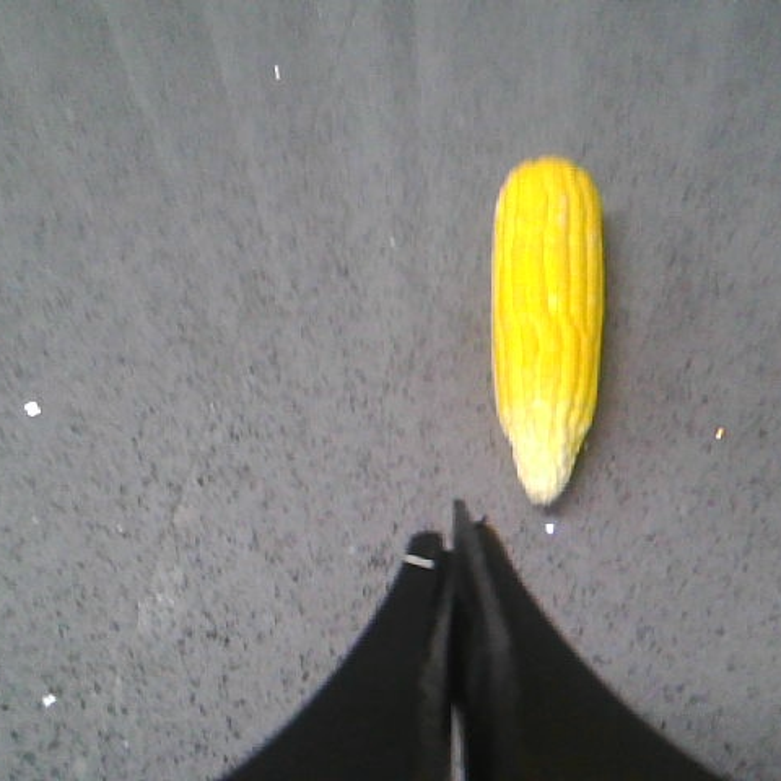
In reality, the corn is 2 in wide.
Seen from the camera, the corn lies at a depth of 13 in.
